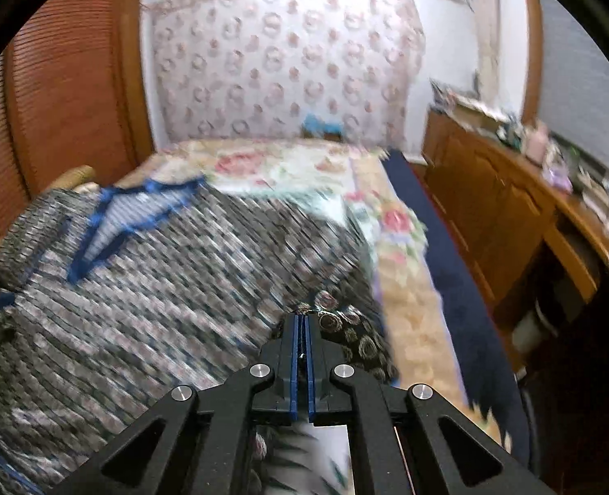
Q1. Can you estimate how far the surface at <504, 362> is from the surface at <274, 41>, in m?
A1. Just about 2.262 meters.

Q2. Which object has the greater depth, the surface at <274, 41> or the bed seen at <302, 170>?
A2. The surface at <274, 41>, by depth.

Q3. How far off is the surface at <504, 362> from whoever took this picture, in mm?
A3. 368 millimeters, roughly.

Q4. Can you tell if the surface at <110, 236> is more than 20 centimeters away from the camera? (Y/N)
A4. Y

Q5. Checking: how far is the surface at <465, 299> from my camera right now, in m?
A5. 0.499 meters from the camera.

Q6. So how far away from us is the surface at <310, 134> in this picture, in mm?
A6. 1790 millimeters from the camera.

